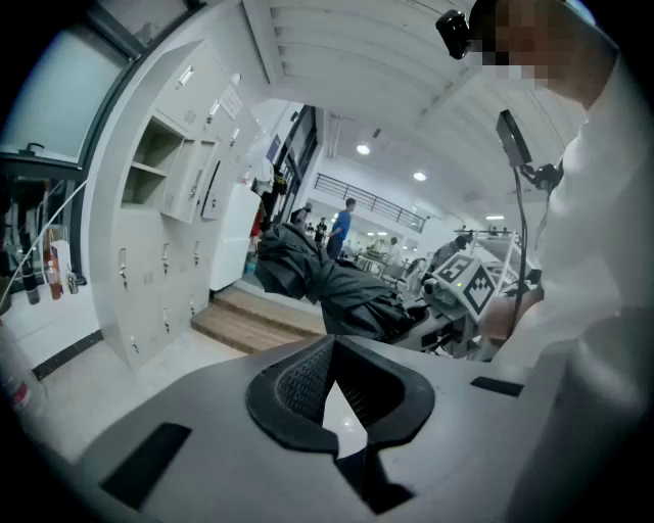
The umbrella at 328,285 and the spot at 226,223: which is further from the camera?

the spot at 226,223

Camera-to-spot at 251,202 range?

about 144 cm

Please tell me the depth of the spot at 227,269 as seen from the camera.

about 139 cm

